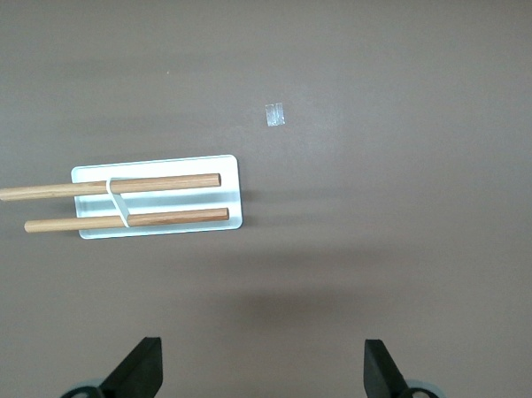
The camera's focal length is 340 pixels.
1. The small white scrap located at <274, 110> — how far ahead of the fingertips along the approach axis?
13.1in
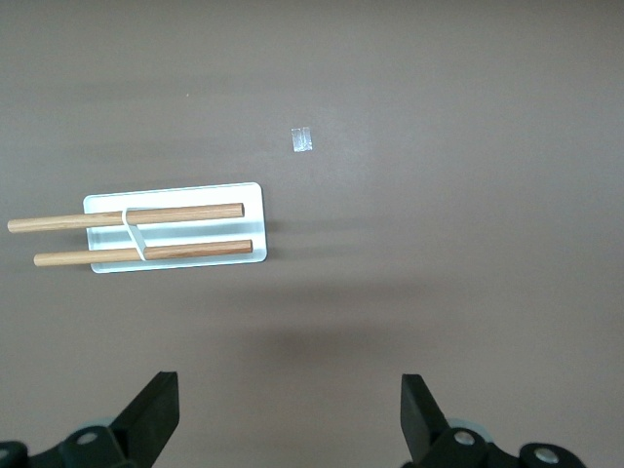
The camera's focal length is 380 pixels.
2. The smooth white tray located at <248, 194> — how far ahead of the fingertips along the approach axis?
13.6in
